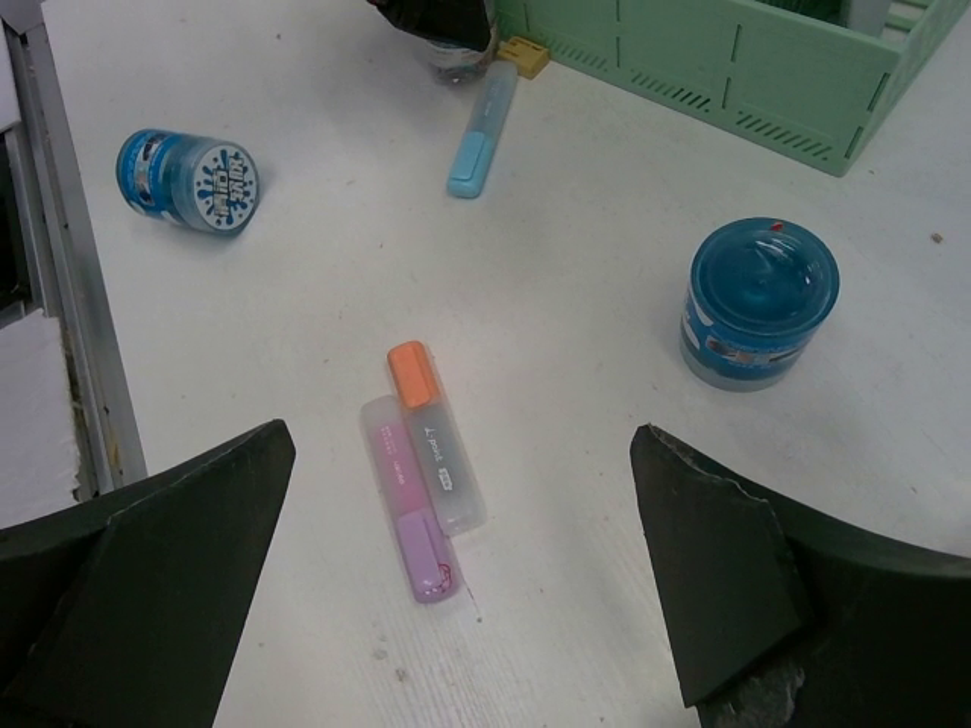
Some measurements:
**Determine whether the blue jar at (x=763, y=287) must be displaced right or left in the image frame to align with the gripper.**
Left

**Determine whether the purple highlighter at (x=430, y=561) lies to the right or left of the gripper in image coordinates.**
Left

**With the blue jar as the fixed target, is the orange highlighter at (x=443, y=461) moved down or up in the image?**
Up

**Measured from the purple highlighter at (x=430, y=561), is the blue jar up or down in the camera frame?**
Up

